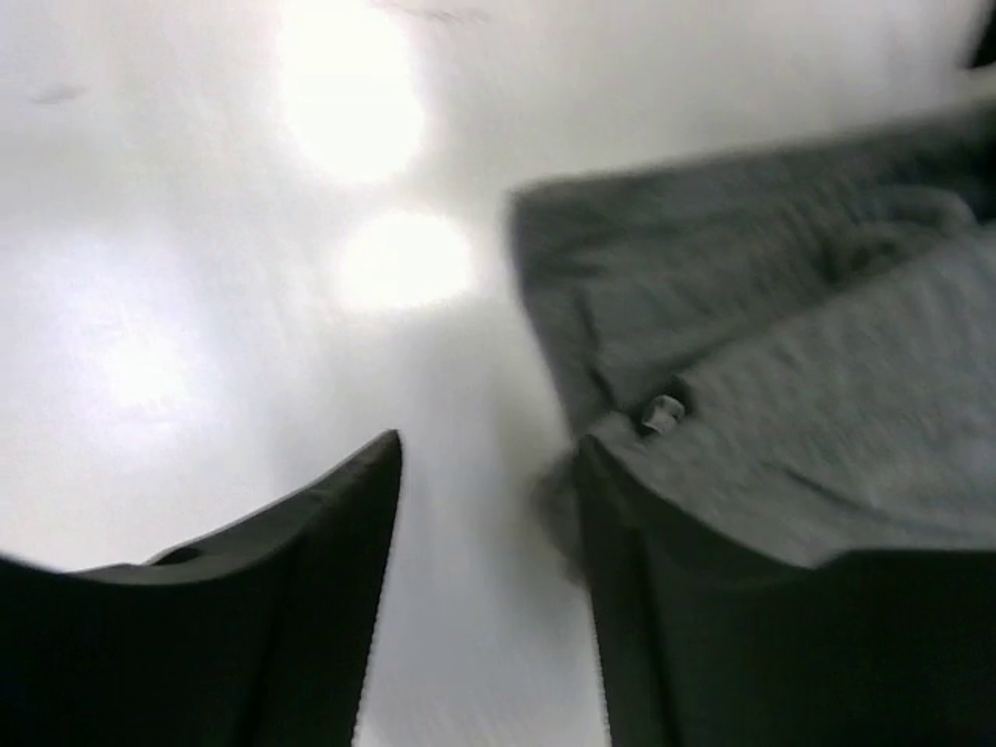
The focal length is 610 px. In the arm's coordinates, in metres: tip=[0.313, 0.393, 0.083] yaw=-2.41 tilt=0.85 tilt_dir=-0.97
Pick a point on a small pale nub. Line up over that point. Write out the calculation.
Small pale nub: at (662, 413)
Where the gripper would land: (470, 417)
Offset right in the image ≈ 0.062 m
Offset up in the image ≈ 0.003 m
Image right, in the arm's axes = (cos(yaw), sin(yaw)) = (cos(-2.41), sin(-2.41)) = (-0.744, -0.668)
Image up, in the arm's axes = (-sin(yaw), cos(yaw)) = (0.668, -0.744)
Move = offset right · image right + offset up · image up = 0.062 · (-0.744, -0.668) + 0.003 · (0.668, -0.744) = (-0.044, -0.044) m
New position = tip + move = (0.313, 0.393) + (-0.044, -0.044) = (0.269, 0.349) m
Distance to move = √((-0.044)² + (-0.044)²) = 0.062 m
Lined up to begin with (within 0.02 m)? 0.062 ≥ 0.02, so no
